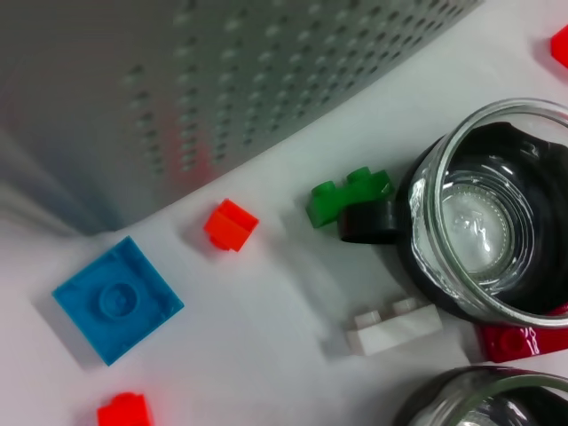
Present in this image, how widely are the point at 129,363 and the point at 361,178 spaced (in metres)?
0.11

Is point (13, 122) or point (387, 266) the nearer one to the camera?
point (13, 122)

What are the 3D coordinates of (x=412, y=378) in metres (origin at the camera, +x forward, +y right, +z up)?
(0.208, 0.051, -0.062)

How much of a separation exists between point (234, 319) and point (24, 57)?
0.15 m

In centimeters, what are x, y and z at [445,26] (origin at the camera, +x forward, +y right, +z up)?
(21.3, 6.5, 7.5)

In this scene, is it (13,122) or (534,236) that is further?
(534,236)

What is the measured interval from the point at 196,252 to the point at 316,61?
9.3 cm

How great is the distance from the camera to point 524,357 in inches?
8.13

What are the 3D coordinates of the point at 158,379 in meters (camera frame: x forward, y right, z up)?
(0.194, -0.043, -0.058)

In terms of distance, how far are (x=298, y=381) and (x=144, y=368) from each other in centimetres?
5.6

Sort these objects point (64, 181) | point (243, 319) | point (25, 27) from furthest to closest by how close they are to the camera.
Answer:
point (243, 319), point (64, 181), point (25, 27)

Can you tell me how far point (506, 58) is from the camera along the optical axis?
24.1 centimetres

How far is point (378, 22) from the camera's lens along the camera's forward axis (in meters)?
0.14

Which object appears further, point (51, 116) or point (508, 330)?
point (508, 330)

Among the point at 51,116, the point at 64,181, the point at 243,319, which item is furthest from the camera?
the point at 243,319

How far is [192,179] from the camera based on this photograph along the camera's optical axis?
178 mm

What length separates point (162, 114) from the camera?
4.37 inches

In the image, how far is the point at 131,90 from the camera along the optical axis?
93mm

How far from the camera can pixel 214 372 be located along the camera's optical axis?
0.648 feet

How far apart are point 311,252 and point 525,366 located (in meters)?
0.10

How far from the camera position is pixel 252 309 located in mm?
204

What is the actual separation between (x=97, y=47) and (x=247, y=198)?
138 millimetres

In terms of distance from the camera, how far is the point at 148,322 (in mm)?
192
